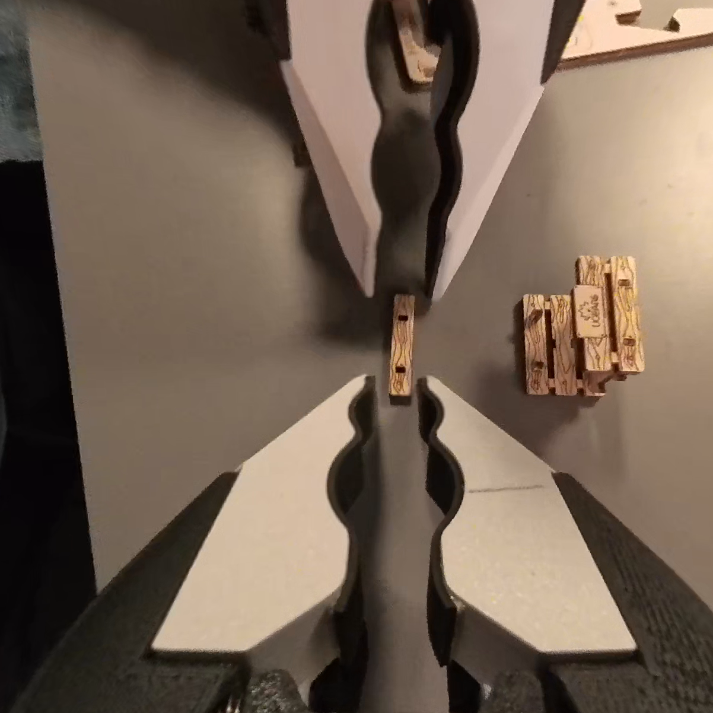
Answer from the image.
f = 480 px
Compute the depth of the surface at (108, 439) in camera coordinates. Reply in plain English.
The distance from the camera to the surface at (108, 439) is 15.8 cm.
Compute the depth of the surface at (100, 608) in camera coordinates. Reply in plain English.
The distance from the camera to the surface at (100, 608) is 6.9 cm.
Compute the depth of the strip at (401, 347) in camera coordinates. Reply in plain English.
The distance from the camera to the strip at (401, 347) is 15.7 cm.
